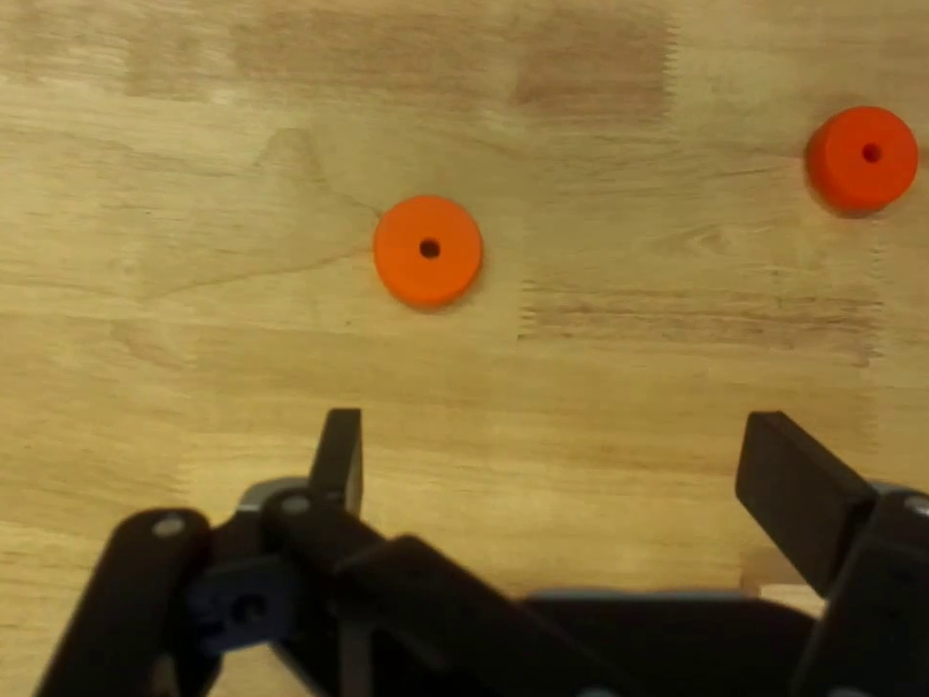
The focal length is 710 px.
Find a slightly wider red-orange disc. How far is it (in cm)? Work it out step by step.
Location: (429, 240)
Endpoints: (428, 196), (428, 306)
Size in the image = 306 − 196 = 110 px
True size ≈ 3.7 cm
Distance from the camera = focal length × true size / size in the image = 710 × 3.7 / 110 = 23.9 cm
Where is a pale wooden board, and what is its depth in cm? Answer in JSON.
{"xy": [102, 175], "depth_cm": 24.1}
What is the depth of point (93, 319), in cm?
23.7
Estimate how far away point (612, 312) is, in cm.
25.2
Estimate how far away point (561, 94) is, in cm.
25.6
